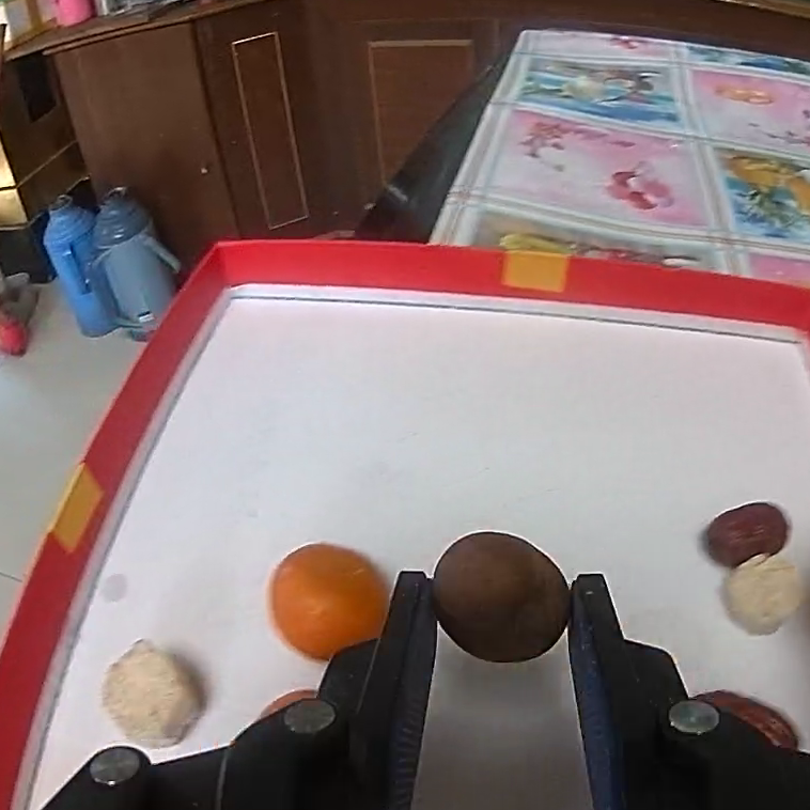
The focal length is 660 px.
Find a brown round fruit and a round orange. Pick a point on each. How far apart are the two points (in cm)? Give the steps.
Brown round fruit: at (499, 596), depth ~ 10.8 cm
Round orange: at (327, 592), depth ~ 14.9 cm
Difference across the image ~ 4.2 cm
Depth difference = 14.9 - 10.8 = 4.1 cm
Straight-line distance = sqrt(difference across the image**2 + depth difference**2) = sqrt(4.2**2 + 4.1**2) = 5.9 cm
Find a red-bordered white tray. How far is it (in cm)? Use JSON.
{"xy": [387, 399], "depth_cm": 22.9}
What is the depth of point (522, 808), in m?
0.14
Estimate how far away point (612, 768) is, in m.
0.07
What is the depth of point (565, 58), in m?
0.53
